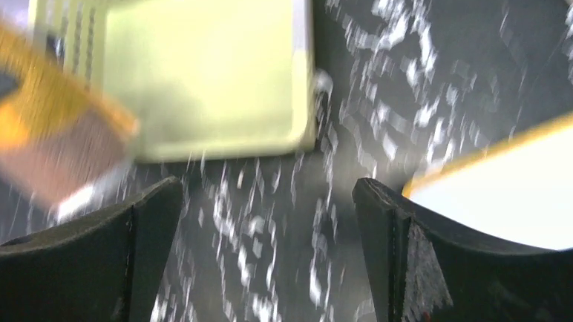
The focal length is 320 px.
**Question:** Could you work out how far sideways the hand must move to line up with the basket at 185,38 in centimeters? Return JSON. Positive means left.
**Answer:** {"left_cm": 9.9}

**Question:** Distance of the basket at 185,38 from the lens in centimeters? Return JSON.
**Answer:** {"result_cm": 36.0}

